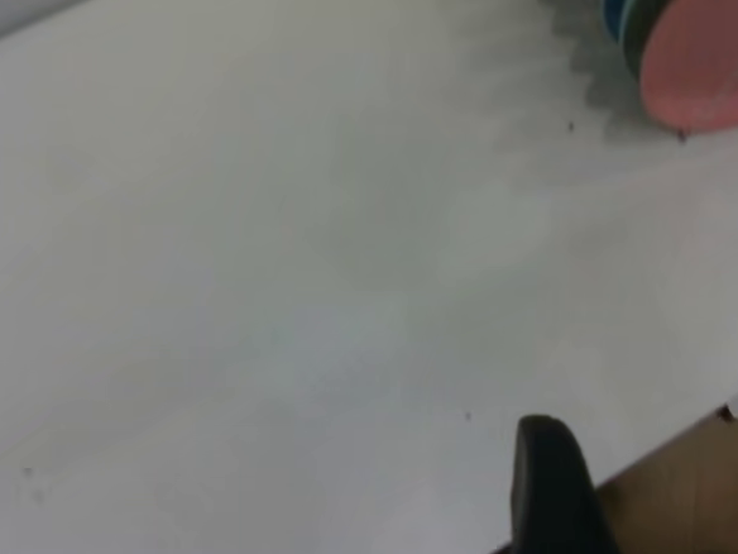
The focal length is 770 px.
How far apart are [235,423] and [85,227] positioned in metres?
0.194

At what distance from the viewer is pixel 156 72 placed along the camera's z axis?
64.7 centimetres

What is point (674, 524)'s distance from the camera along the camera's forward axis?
1285mm

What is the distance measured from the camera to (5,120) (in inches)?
24.76

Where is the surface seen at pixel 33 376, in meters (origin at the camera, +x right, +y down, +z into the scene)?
(-0.231, 0.069, 0.543)

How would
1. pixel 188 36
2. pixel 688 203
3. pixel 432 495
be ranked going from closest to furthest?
pixel 432 495 < pixel 688 203 < pixel 188 36

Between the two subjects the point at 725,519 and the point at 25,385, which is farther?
the point at 725,519

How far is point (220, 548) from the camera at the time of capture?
494mm

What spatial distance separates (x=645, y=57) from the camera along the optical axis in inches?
20.57

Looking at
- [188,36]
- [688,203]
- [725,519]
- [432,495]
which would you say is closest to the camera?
[432,495]

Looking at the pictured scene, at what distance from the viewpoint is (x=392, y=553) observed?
19.31 inches

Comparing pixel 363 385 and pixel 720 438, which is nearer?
pixel 363 385

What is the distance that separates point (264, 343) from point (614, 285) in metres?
0.258

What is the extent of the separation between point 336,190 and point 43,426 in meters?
0.267

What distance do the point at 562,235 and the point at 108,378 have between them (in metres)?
0.344

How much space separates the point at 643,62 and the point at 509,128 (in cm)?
12.3

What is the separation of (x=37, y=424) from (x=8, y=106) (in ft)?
0.873

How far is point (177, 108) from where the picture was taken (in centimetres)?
63.3

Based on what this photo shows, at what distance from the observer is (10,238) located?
58.6 centimetres

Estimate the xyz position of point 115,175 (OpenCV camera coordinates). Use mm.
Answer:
(-195, -79, 608)

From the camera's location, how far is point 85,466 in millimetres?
517

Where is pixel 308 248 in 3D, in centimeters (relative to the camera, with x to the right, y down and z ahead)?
(-4.5, -2.1, 58.1)

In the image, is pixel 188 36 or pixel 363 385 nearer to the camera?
pixel 363 385
